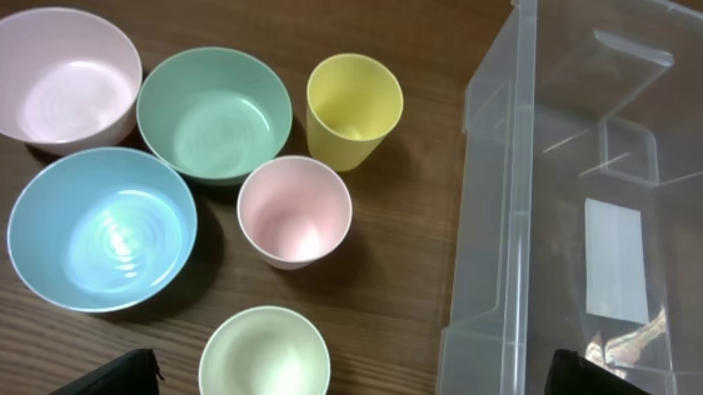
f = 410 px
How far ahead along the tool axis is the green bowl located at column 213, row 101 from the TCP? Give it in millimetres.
approx. 313 millimetres
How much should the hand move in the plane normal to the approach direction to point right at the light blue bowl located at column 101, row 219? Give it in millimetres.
left by 201 millimetres, down by 64 millimetres
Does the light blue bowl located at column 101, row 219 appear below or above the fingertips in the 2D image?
above
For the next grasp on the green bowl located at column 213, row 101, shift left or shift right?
left
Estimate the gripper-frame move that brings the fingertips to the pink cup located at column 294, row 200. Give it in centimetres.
left by 5.0 centimetres, down by 5.8 centimetres, forward by 24.3 centimetres
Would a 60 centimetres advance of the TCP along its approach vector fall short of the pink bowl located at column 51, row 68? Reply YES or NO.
NO
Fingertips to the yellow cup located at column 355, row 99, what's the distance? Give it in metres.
approx. 0.308 metres
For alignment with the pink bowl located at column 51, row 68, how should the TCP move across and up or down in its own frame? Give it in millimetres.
left by 259 millimetres, up by 43 millimetres
